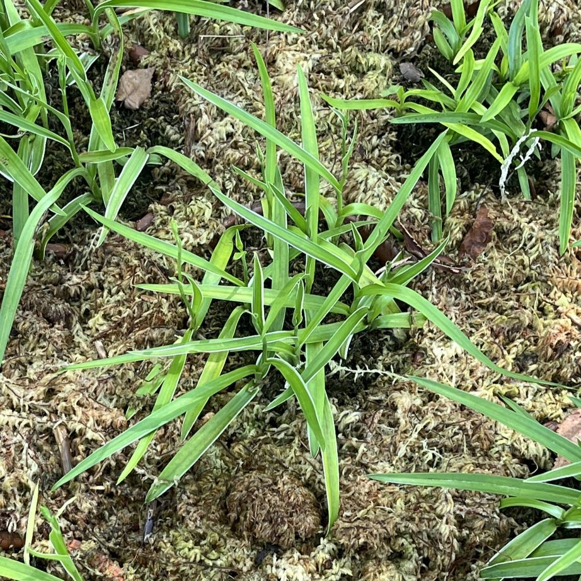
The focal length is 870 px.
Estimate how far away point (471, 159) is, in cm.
52.5
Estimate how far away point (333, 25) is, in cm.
54.2
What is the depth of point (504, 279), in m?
0.49
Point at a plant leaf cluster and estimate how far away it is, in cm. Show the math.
Position in the image: (274, 300)
Opposite edges: (153, 497), (444, 130)
Size in pixels = √((444 - 153)² + (497 - 130)²) = 468 px
Real size ≈ 24.0 cm
Depth = focal length × real size / size in pixels = 870 × 24.0 / 468 = 44.6 cm
